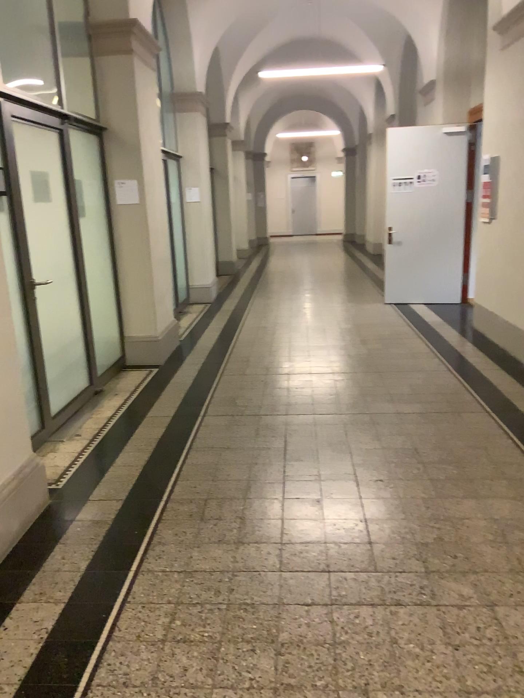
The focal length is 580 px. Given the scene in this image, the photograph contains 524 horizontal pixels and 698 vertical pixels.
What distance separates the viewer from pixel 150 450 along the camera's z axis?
12.0ft

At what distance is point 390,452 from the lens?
11.4 ft

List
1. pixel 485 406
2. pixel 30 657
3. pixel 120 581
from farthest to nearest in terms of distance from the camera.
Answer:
pixel 485 406 → pixel 120 581 → pixel 30 657

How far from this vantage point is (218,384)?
15.9 ft

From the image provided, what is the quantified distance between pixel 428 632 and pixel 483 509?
93cm

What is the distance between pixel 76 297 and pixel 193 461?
1.80m

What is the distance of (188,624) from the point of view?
2.13 meters

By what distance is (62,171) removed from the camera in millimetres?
4227

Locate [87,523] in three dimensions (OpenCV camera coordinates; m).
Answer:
(-0.85, 0.89, 2.83)

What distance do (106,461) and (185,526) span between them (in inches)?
37.1

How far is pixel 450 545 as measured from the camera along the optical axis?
255 cm

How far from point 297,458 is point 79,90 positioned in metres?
3.35

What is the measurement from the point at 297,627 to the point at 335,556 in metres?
0.46

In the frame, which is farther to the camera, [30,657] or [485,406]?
[485,406]

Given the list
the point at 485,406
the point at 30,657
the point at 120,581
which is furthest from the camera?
the point at 485,406

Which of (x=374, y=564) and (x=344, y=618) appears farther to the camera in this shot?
(x=374, y=564)

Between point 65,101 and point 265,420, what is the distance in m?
2.80

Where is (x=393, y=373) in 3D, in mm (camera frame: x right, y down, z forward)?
(1128, 275, 4938)

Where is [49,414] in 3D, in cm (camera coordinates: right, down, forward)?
(-144, 50, 394)

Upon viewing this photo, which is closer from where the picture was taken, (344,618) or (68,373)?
(344,618)

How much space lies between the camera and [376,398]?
439 cm

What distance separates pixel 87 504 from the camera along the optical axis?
3.00 metres

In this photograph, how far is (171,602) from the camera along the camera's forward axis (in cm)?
225
